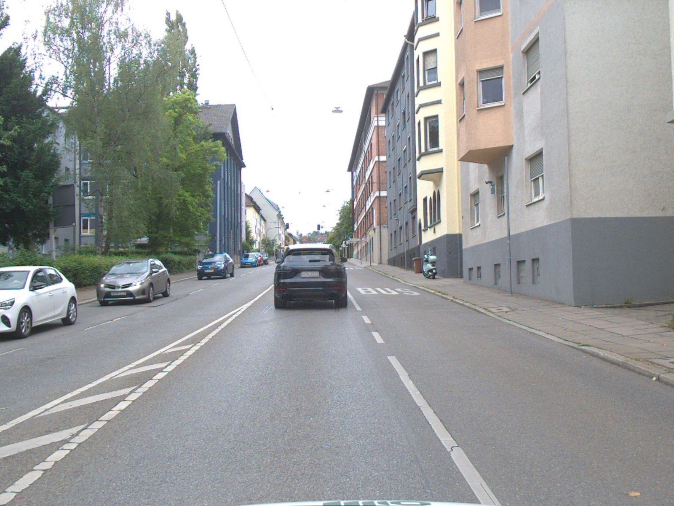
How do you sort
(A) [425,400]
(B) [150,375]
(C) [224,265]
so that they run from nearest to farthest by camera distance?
(A) [425,400], (B) [150,375], (C) [224,265]

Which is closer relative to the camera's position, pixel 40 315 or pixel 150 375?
pixel 150 375

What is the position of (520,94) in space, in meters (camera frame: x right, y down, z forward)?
(5.71, -4.71, 21.12)

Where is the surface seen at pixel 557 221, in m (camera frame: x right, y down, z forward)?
(5.86, -0.79, 17.97)

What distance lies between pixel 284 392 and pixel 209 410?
1.02m

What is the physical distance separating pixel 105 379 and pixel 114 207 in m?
33.0

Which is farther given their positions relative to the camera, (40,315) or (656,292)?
(656,292)

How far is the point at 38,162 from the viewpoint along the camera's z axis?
24.8m

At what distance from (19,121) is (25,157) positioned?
74.1 inches

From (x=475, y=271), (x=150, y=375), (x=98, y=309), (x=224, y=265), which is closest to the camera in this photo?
(x=150, y=375)

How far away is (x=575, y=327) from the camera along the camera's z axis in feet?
44.7

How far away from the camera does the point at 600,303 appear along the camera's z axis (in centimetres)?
1684

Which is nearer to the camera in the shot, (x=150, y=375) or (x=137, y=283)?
(x=150, y=375)

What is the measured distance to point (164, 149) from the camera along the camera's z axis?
43.4 meters

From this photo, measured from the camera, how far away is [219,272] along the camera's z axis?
41.4m

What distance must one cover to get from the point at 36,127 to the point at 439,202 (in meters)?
20.3

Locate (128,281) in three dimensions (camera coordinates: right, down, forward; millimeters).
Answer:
(-7032, 924, 23010)

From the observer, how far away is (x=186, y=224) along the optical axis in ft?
175

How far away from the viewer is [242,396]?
7.60m

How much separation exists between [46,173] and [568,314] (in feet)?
63.2

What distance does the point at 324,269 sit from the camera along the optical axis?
56.7 feet

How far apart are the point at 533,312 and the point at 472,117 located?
816cm

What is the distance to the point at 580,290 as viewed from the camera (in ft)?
55.4
